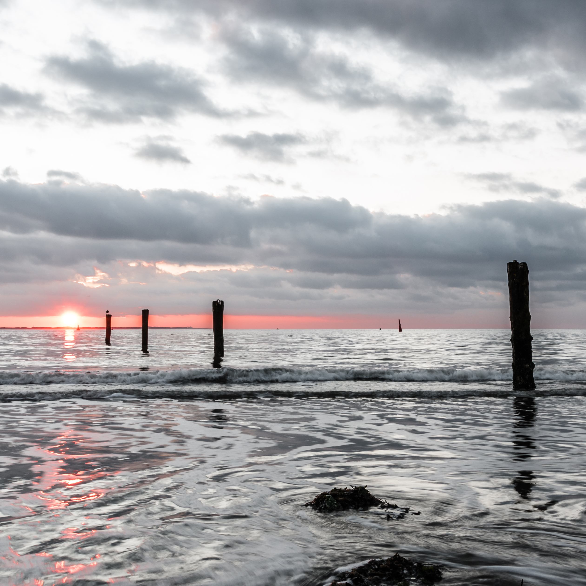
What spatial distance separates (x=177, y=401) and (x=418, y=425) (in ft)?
23.9

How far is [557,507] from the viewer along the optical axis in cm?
558

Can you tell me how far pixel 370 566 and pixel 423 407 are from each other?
34.9ft

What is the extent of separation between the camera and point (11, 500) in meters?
5.98

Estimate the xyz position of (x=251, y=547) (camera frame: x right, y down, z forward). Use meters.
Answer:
(-0.32, 2.01, 4.53)

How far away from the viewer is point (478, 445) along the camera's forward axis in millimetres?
8970

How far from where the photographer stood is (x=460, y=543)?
14.7ft

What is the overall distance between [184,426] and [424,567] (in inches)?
313

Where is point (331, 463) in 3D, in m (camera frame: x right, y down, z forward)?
(0.54, 2.34, 7.73)

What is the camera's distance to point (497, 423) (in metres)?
11.4

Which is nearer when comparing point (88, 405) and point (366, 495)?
point (366, 495)

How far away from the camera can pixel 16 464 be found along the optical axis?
25.3 feet

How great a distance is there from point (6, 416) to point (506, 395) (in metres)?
13.3

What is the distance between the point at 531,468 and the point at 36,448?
23.8 feet

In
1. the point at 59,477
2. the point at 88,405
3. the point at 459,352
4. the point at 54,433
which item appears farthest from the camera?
the point at 459,352

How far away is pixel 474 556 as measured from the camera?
4221 millimetres

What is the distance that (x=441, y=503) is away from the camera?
18.5ft

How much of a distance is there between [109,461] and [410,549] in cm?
489

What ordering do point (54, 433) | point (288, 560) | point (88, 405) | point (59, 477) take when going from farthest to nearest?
1. point (88, 405)
2. point (54, 433)
3. point (59, 477)
4. point (288, 560)

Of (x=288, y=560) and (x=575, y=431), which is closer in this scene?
(x=288, y=560)

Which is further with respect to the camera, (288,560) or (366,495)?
(366,495)

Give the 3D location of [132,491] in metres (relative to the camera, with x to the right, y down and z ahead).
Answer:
(-1.74, 2.16, 6.27)

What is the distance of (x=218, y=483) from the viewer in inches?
259
